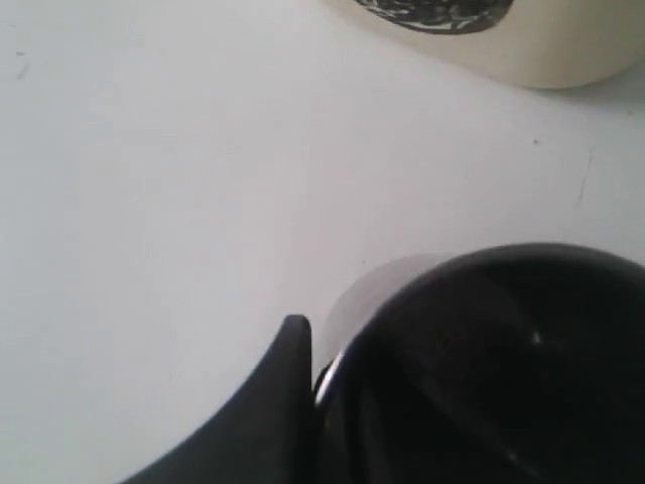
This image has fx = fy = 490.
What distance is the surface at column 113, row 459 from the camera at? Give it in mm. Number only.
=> 179
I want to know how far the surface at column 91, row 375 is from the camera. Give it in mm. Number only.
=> 188
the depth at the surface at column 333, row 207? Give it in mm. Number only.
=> 200
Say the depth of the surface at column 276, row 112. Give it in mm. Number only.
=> 215
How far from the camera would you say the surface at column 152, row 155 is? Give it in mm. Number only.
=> 213
